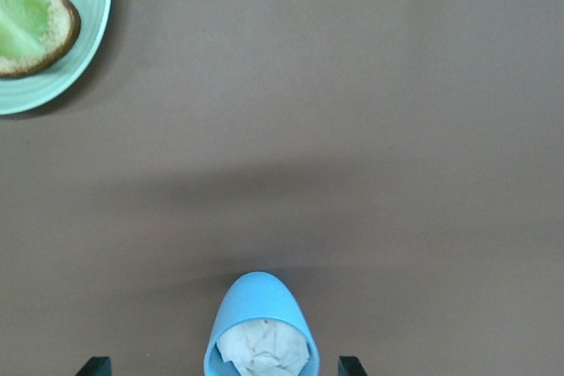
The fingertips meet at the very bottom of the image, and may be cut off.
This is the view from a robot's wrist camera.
Question: Distance between end-effector fingertips and the cup at (259, 297)? Round it.
Answer: The straight-line distance between the gripper tips and the cup at (259, 297) is 0.12 m.

